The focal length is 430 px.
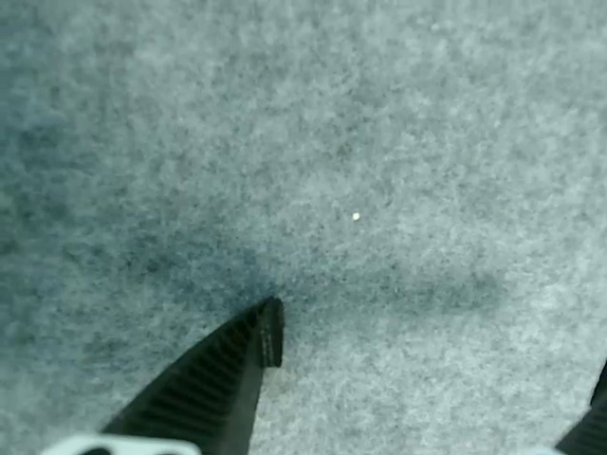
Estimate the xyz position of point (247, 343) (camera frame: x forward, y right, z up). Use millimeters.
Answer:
(101, -16, -27)

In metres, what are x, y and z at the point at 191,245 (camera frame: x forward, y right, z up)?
(0.112, -0.032, -0.005)

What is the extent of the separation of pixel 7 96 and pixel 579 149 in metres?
0.15

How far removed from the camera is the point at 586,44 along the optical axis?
0.395ft

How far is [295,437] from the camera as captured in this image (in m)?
0.12

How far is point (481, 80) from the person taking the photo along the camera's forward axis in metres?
0.12

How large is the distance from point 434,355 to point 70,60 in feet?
0.40

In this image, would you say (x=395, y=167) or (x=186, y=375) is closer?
(x=186, y=375)

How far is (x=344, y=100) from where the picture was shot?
0.11 metres

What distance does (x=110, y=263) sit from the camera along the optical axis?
0.359 feet

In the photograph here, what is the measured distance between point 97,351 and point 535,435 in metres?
0.13

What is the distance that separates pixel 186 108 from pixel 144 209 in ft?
0.09

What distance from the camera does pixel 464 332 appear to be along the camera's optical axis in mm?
125

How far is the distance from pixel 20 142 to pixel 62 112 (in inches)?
0.48

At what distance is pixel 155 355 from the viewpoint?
114 millimetres

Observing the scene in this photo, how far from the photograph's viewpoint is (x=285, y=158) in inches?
4.40

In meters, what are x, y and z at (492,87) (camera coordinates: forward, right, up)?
(0.118, 0.049, 0.038)

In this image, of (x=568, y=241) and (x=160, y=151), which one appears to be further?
(x=568, y=241)

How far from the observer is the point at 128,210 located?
0.11 m

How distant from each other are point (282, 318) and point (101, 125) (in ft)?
0.22
